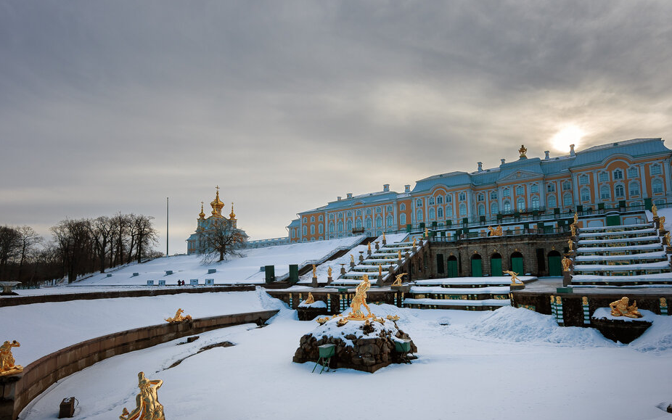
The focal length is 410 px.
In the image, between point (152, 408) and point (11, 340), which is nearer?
point (152, 408)

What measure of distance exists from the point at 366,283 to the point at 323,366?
10.9 feet

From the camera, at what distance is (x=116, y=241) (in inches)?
2384

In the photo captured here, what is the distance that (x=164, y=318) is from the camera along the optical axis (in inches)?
740

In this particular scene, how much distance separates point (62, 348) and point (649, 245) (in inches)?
1134

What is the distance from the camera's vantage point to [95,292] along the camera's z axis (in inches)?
728

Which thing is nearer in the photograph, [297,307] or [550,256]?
[297,307]

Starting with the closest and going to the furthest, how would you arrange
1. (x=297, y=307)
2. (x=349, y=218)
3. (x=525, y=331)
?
(x=525, y=331) < (x=297, y=307) < (x=349, y=218)

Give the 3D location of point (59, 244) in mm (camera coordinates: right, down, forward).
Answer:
(-40166, 4993, 61196)

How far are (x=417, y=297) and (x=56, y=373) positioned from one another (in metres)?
15.4

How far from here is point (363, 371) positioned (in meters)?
11.0

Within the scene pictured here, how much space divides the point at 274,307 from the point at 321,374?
1319 centimetres

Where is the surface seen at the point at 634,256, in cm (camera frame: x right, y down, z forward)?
(1630, 254, 2155)

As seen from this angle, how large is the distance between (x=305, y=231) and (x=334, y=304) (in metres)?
53.5

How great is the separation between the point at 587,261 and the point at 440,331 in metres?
13.1

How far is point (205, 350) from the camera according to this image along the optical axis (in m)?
14.6

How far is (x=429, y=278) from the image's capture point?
34.2 meters

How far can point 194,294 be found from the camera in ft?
75.6

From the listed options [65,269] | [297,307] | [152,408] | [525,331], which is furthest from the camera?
[65,269]

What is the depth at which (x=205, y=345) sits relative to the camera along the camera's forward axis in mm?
15286

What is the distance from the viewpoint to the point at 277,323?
66.8 feet

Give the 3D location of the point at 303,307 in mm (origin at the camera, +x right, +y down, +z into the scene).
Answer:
(-1686, 5220, 21771)

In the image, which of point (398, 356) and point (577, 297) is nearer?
point (398, 356)
